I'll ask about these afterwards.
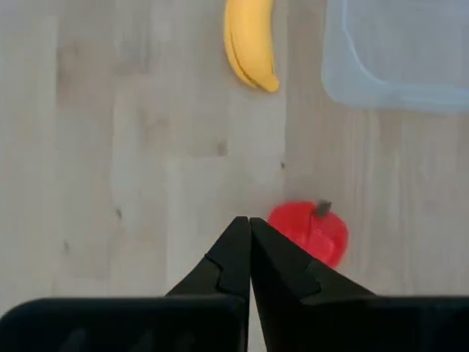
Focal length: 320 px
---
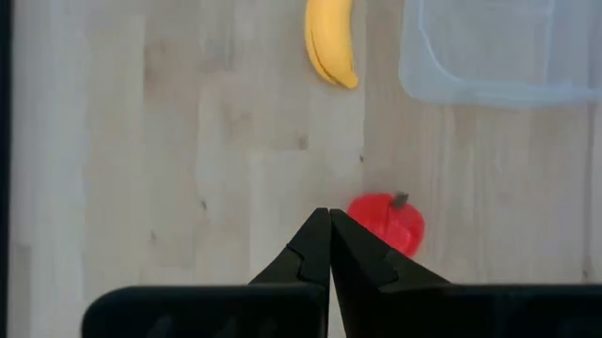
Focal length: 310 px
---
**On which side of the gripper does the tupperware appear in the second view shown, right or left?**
right

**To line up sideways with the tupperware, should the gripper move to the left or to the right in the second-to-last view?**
right

